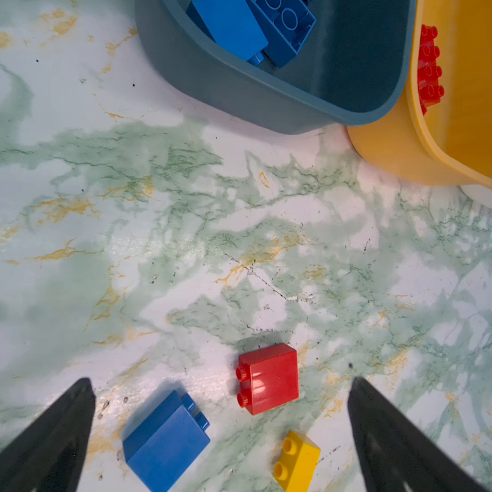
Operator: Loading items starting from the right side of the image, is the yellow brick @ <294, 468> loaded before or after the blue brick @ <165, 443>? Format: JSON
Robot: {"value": "before"}
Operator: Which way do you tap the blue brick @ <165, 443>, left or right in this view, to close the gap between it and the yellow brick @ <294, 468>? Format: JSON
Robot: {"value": "right"}
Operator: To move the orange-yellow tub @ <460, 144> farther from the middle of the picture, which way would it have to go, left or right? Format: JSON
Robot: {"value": "right"}
